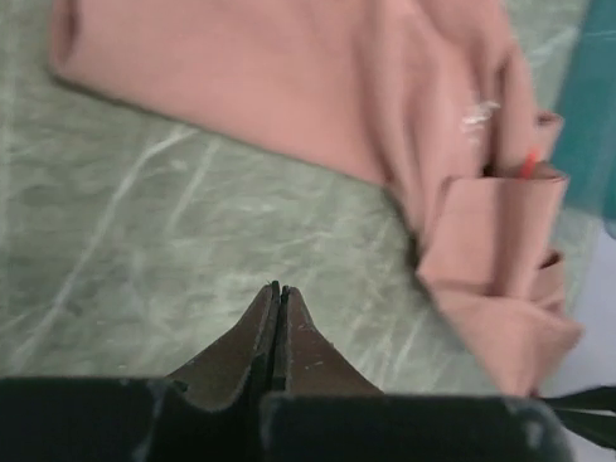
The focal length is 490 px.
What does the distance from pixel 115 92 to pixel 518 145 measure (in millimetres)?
297

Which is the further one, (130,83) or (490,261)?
(490,261)

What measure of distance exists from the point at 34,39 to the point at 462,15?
0.259 m

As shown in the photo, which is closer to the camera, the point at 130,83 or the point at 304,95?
the point at 130,83

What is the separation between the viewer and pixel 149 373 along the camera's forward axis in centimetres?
24.4

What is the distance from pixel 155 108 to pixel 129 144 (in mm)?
20

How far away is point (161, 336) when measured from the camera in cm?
24.5

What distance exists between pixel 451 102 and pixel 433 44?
0.131 ft

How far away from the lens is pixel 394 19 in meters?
0.293

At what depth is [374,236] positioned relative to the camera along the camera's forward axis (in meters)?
0.355

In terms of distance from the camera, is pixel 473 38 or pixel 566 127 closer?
pixel 473 38

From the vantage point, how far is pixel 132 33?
8.09 inches

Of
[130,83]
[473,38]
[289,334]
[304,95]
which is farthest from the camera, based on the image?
[473,38]

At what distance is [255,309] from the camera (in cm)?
12.0

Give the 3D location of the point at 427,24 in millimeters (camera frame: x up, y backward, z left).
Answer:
(137, -328, -79)

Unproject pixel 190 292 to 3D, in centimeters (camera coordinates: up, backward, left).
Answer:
(-3.2, -25.2, 6.0)

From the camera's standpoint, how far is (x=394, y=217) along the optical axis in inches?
14.49

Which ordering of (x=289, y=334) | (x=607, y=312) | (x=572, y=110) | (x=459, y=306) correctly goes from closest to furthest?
1. (x=289, y=334)
2. (x=459, y=306)
3. (x=572, y=110)
4. (x=607, y=312)

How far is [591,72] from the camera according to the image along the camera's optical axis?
0.532 meters

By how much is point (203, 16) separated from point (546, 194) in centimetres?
26.0

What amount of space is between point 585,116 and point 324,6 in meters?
0.379

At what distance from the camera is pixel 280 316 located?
0.115m

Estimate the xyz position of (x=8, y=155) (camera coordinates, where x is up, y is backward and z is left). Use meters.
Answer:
(0.028, -0.182, 0.112)
